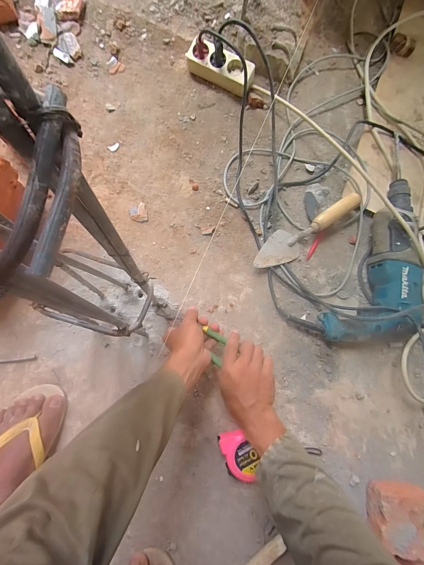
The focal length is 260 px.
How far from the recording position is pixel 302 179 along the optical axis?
61.0cm

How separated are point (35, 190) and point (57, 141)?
21 millimetres

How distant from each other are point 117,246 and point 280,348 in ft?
1.435

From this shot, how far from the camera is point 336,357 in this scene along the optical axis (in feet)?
1.811

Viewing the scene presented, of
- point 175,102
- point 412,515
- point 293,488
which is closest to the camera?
point 293,488

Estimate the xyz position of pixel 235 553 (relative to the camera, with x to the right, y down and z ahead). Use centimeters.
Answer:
(4.4, 50.5, 48.3)

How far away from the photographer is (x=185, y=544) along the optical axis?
0.475m

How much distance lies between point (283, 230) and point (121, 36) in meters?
0.614

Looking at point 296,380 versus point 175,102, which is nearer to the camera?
point 296,380

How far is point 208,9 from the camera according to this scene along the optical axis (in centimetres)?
63.1

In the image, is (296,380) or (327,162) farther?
(327,162)

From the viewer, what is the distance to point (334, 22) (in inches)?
26.65

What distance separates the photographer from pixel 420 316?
53.0 cm

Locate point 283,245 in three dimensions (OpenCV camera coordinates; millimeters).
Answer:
(158, -83, 575)

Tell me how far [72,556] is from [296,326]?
0.477m

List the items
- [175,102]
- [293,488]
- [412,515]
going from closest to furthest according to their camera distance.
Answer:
1. [293,488]
2. [412,515]
3. [175,102]

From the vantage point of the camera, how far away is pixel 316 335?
21.89 inches

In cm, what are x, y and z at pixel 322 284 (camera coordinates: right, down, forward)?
(24.6, 0.5, 57.6)

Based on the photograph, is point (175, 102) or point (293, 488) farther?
point (175, 102)

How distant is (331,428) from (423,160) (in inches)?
25.83

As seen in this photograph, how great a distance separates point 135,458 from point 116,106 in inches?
27.60

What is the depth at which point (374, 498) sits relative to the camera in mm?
496

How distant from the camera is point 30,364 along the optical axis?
498 mm
